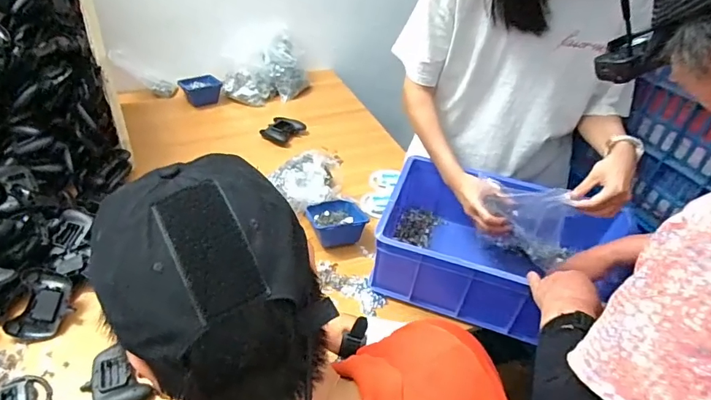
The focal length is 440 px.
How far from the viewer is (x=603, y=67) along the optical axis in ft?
1.86

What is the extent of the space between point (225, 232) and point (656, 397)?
343mm

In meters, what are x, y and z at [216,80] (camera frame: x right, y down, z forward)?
(-0.454, -0.385, 1.391)

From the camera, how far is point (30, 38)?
96.3 centimetres

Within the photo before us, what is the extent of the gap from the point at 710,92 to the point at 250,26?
1.36 metres

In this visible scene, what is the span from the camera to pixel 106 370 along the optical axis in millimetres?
660

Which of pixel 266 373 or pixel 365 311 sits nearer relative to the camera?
pixel 266 373

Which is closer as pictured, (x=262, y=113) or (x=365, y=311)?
(x=365, y=311)

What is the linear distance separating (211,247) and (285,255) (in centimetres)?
5.5

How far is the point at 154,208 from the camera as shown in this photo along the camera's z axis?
29.3 centimetres

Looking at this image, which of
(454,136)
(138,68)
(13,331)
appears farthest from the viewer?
(138,68)

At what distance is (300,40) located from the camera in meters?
1.58

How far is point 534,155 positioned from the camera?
99.8cm

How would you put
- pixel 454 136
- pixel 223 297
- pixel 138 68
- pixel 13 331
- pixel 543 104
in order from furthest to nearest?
pixel 138 68
pixel 454 136
pixel 543 104
pixel 13 331
pixel 223 297

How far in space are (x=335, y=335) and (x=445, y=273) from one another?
247mm

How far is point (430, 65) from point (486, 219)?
1.093ft

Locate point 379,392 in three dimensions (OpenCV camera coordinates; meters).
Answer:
(0.017, 0.157, 0.360)

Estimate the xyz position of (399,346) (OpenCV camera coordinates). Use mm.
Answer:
(41, 144, 439)

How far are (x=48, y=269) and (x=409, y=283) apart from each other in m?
0.67

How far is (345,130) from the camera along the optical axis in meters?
1.35

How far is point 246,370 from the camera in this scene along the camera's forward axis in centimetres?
29.4

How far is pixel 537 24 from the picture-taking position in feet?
2.73

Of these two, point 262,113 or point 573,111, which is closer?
point 573,111
